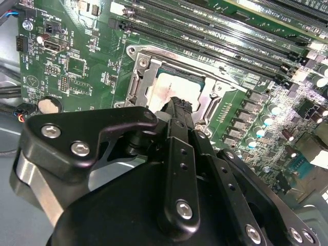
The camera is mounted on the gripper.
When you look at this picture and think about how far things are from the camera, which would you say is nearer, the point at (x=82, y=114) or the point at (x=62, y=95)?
point at (x=82, y=114)
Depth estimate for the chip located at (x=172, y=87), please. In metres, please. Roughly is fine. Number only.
0.18
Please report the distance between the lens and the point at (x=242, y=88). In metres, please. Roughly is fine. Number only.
0.18
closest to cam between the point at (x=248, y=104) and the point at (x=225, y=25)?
point at (x=225, y=25)
